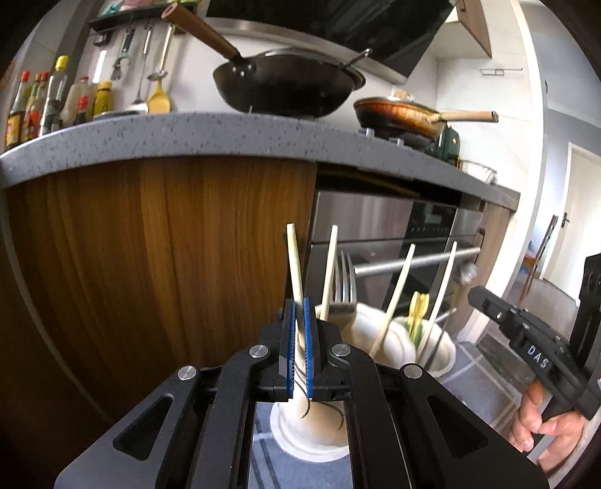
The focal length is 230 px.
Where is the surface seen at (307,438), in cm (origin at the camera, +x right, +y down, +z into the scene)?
(0.5, 14.4, 13.2)

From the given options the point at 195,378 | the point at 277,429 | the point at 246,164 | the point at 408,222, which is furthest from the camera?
the point at 408,222

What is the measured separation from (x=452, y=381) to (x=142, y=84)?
41.62 inches

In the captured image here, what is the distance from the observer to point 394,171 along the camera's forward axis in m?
0.299

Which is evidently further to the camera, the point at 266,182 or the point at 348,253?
the point at 348,253

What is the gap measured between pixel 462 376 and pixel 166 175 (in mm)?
490

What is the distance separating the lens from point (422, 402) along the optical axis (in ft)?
0.168

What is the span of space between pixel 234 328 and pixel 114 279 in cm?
19.3

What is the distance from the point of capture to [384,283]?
442 millimetres

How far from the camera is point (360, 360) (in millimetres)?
72

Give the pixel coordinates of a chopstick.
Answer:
(295, 263)

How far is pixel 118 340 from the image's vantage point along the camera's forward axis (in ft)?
0.827

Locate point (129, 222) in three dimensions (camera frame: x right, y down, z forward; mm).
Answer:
(-195, -30, 209)

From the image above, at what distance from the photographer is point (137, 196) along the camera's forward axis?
8.02 inches

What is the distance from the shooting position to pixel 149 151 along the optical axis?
0.170 metres

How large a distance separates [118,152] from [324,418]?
27.4cm

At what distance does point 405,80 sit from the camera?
78.8 cm

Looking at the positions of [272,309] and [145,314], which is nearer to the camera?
[145,314]
